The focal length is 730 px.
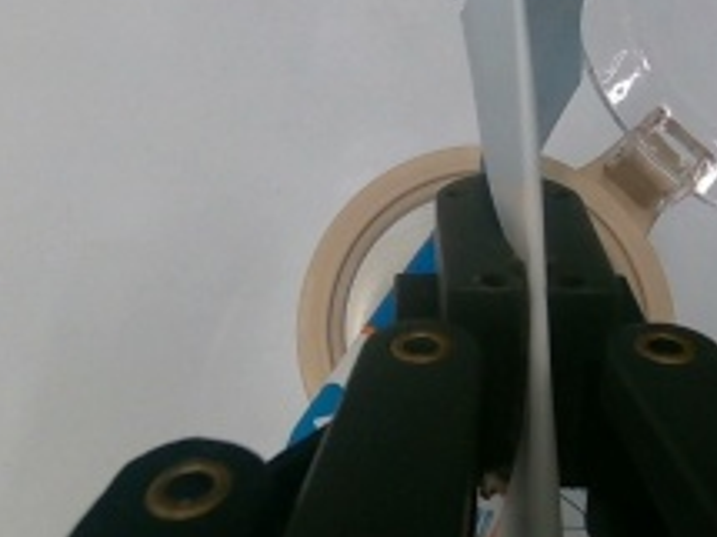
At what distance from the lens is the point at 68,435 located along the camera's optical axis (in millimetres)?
240

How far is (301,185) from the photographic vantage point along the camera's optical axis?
0.252 metres

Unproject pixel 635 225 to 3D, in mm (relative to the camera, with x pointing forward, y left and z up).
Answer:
(151, -60, 9)

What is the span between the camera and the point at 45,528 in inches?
9.29

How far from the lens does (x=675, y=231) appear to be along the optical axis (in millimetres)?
246

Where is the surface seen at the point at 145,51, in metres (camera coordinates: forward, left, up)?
(0.261, 0.073, 0.075)

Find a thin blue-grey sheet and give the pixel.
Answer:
(515, 71)

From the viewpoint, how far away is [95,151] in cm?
25.5

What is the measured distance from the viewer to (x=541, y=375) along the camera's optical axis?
0.268ft

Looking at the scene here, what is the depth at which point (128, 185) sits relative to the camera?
0.830ft

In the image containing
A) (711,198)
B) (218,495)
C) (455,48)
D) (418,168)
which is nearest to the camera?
(218,495)

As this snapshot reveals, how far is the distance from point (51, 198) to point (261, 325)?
8.1 centimetres

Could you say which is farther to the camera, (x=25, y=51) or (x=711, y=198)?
(x=25, y=51)

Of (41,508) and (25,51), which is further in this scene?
(25,51)

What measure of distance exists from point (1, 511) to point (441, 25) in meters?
0.215

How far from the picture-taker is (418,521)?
0.184ft

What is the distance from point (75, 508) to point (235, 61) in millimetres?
154

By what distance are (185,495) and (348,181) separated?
0.638 ft
